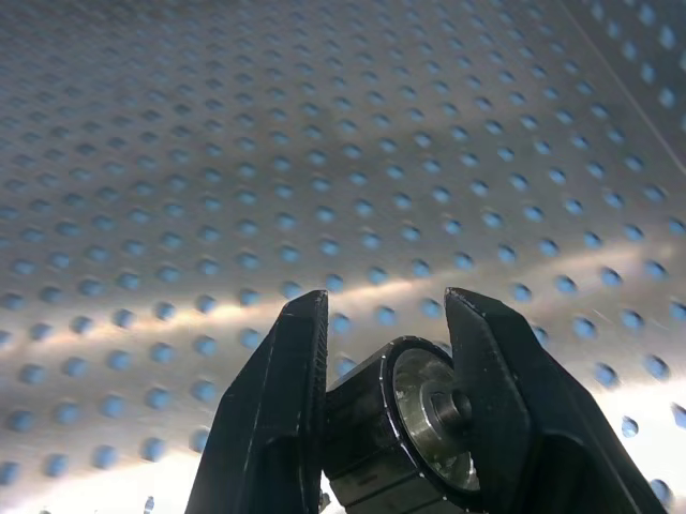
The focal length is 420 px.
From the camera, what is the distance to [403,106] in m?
0.221

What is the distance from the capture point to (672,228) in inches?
7.04

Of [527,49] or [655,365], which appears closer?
[655,365]

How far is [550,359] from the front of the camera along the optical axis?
0.069 m

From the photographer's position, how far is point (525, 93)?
0.726ft

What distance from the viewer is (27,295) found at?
178mm

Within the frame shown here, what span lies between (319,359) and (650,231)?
175 mm

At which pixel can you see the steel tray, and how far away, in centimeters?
(321, 161), 20.6 centimeters

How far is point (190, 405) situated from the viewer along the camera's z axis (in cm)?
15.3

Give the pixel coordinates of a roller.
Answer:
(413, 423)

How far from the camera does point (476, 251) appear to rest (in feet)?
0.583

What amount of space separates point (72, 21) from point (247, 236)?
0.220m

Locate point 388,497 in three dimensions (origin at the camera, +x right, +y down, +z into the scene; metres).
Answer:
(0.010, 0.046, 0.079)

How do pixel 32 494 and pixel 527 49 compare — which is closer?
pixel 32 494

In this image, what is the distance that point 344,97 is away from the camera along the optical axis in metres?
0.227

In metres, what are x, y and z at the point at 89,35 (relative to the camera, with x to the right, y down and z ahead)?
(-0.159, -0.142, 0.268)

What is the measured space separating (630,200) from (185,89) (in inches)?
9.24

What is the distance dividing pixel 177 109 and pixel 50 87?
8.3cm

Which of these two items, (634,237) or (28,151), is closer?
(634,237)
